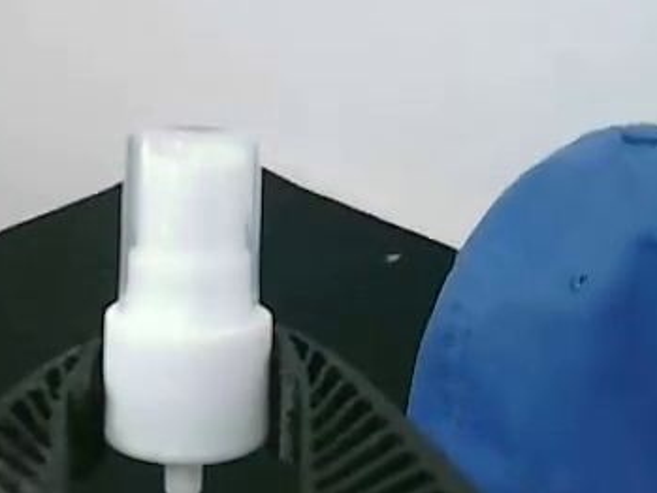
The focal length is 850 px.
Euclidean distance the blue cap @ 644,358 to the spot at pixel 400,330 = 5.3 inches
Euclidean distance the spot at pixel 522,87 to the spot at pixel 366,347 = 6.2 inches
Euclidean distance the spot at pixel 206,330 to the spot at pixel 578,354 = 6.1 inches
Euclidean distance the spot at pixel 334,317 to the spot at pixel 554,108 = 5.8 inches
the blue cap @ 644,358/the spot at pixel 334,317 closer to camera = the blue cap @ 644,358
